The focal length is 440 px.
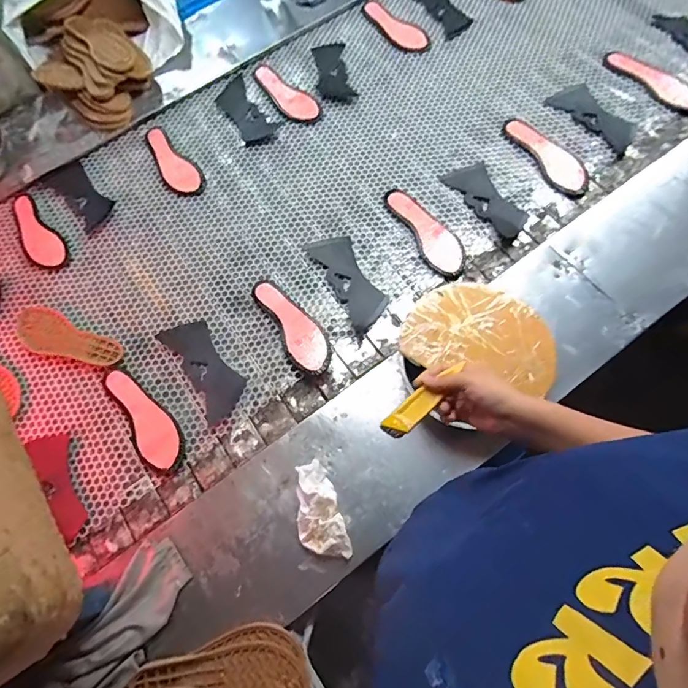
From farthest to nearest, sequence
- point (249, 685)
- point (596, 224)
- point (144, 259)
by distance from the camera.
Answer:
point (144, 259) → point (596, 224) → point (249, 685)

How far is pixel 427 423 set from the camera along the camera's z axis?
72.5 centimetres

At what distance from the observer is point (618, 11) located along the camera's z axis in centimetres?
108.7

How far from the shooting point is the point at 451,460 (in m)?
0.703

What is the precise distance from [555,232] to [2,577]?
3.340ft

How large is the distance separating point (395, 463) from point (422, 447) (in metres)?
0.052

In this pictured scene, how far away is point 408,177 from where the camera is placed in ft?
3.115

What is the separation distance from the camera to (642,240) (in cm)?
82.9

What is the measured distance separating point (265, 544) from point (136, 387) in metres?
0.374

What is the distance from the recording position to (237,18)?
3.742 feet

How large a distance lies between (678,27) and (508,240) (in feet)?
2.427

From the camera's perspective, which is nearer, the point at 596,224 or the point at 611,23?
the point at 596,224

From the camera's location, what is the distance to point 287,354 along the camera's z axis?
0.804 meters

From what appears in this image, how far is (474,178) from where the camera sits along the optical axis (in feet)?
3.042

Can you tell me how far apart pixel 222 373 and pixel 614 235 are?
0.788 meters

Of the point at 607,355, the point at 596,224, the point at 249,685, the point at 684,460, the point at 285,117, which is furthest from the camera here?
the point at 285,117

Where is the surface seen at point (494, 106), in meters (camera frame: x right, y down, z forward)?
(0.347, -0.547, 1.005)

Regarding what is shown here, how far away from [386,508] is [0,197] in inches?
42.32

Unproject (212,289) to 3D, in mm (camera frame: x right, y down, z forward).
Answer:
(-266, -110, 884)

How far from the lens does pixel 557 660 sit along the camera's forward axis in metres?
0.205

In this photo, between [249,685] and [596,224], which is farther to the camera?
[596,224]

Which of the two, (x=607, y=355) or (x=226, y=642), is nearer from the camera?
(x=226, y=642)

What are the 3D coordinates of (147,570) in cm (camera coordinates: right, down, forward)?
(-30.4, 35.0, 67.5)
